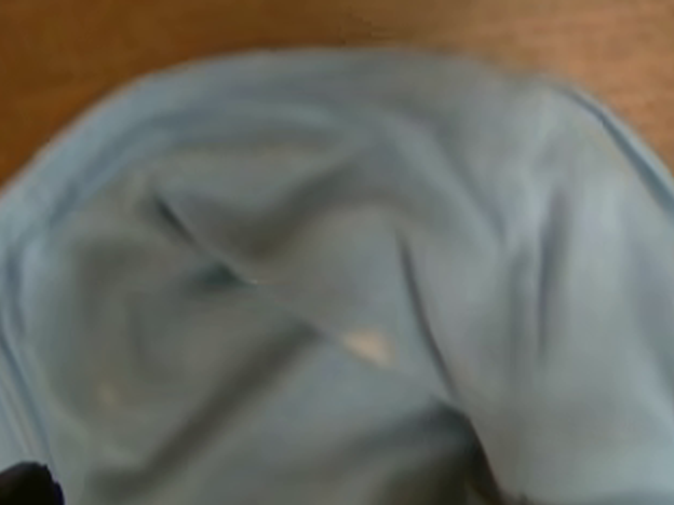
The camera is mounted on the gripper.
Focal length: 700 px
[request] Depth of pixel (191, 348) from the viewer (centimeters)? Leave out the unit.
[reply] 19.6
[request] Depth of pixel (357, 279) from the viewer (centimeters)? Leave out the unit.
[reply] 17.4
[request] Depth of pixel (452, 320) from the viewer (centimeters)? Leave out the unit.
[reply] 16.7
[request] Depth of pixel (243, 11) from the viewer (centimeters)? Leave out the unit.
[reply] 18.4
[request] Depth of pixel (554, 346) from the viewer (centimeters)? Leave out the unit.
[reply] 15.9
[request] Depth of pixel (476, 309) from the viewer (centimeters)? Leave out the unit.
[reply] 16.5
